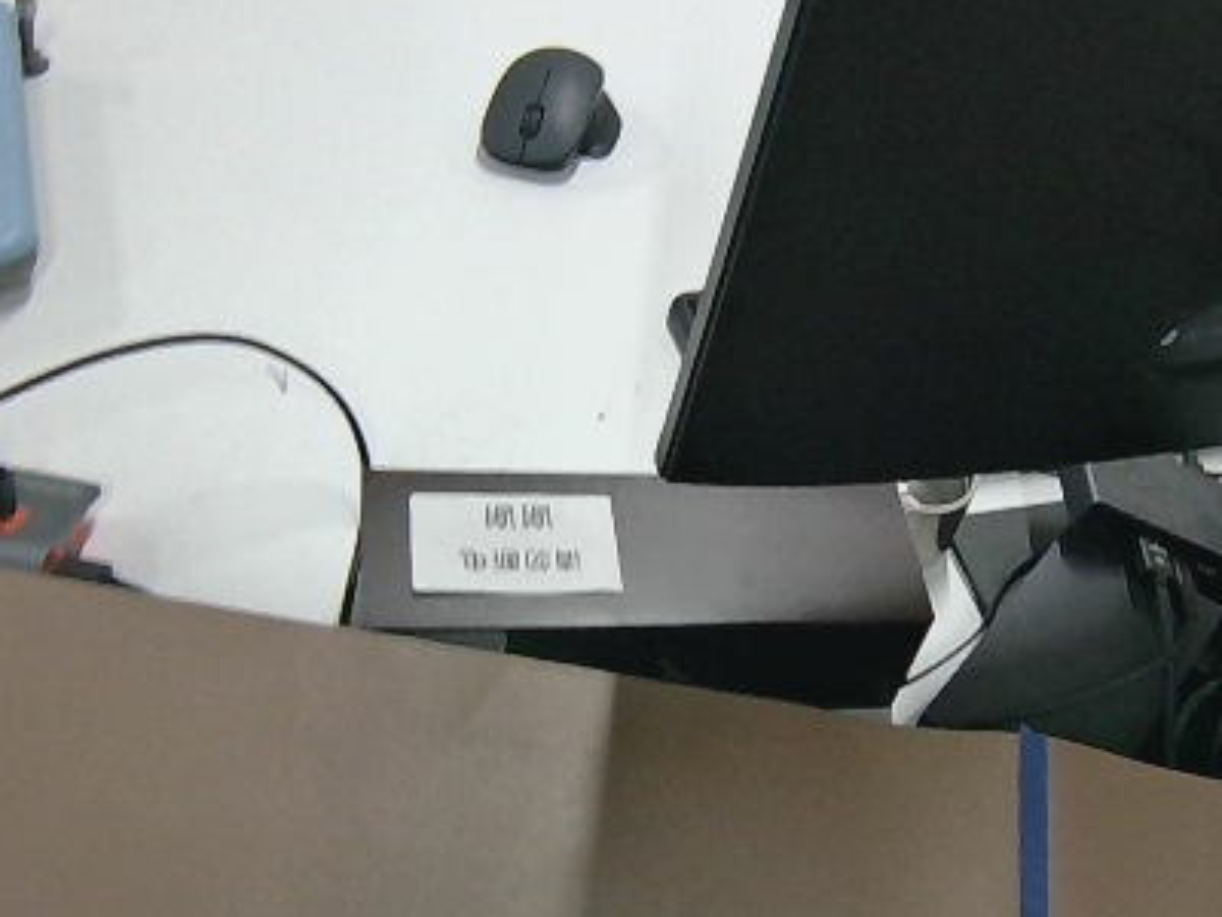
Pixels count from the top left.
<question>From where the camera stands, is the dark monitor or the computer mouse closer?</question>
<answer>the dark monitor</answer>
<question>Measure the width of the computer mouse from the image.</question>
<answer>0.072 meters</answer>
